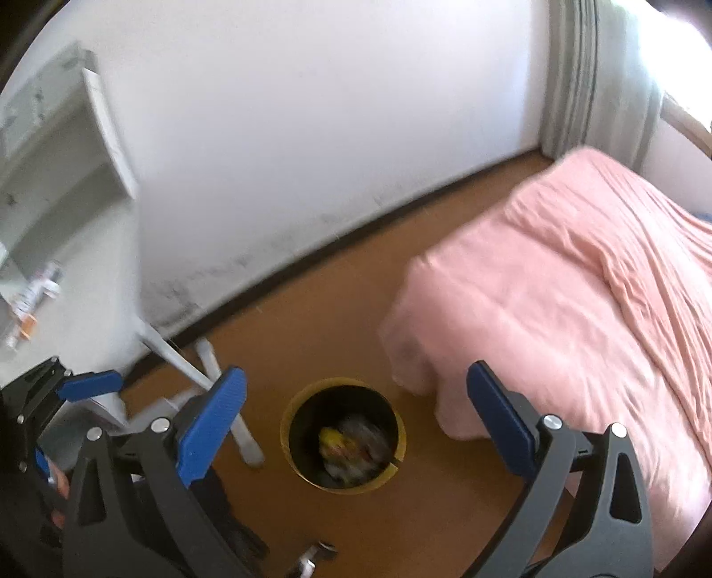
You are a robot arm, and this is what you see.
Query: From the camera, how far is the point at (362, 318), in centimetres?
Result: approx. 96.2 cm
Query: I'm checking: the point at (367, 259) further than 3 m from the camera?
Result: no
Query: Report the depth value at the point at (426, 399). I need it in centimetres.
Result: approx. 74.6 cm
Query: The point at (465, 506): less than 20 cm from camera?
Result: no
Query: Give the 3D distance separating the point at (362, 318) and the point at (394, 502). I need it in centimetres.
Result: approx. 61.9 cm
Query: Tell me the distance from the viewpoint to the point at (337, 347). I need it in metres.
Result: approx. 0.892 m
